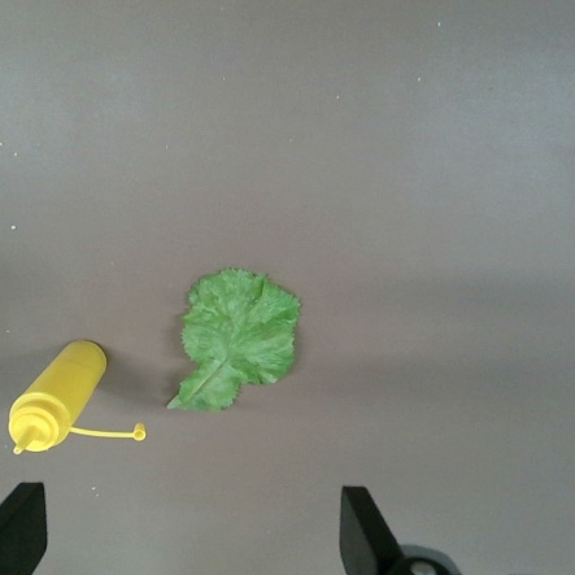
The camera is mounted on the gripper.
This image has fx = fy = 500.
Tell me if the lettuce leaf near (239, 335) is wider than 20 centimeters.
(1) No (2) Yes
1
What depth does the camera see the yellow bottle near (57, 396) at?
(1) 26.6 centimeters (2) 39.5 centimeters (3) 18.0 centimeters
2
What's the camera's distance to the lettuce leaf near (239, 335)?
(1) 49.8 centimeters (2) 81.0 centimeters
1
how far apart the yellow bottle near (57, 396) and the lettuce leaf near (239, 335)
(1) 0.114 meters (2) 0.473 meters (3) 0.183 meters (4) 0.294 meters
3
